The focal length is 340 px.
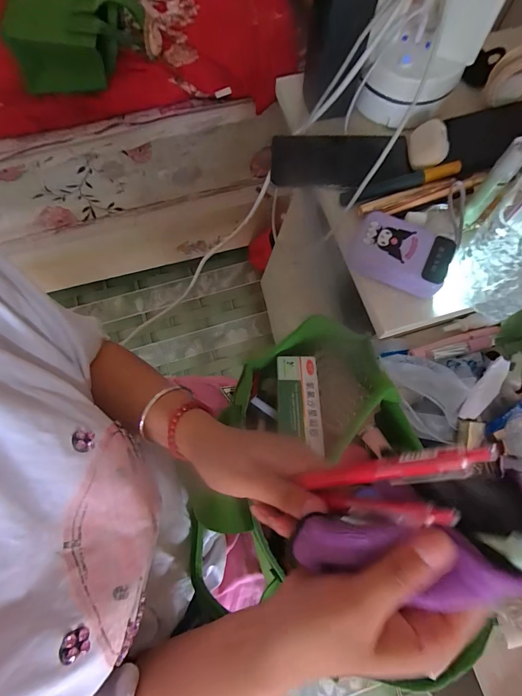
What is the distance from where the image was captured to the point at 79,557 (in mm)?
207

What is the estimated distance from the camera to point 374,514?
0.565 feet

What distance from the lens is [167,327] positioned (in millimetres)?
1151

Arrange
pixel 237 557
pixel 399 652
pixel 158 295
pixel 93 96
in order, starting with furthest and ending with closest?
pixel 158 295 > pixel 93 96 > pixel 237 557 > pixel 399 652

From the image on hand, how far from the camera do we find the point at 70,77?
77.5cm

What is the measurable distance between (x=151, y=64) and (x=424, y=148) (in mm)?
719

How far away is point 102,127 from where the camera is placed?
31.38 inches

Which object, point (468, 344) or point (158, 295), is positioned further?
point (158, 295)

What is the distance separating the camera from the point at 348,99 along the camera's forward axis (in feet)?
1.401

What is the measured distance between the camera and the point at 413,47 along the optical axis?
0.418m

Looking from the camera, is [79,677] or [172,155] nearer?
[79,677]

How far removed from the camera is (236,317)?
1170mm

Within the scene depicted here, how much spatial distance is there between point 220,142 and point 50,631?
957mm

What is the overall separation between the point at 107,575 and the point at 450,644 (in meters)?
0.203

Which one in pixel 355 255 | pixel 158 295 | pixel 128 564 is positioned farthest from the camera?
pixel 158 295

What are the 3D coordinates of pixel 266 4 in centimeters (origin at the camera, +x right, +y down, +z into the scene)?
(1.3, -76.7, 84.9)

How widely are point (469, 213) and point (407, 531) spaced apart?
351 mm

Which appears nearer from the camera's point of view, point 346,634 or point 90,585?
point 346,634

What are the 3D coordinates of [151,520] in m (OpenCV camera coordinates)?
(-0.088, 0.142, 0.260)

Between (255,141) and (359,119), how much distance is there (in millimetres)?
520

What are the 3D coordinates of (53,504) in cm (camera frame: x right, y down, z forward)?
(-13.1, 10.1, 20.5)

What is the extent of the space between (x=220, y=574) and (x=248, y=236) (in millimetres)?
994

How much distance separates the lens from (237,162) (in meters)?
0.933
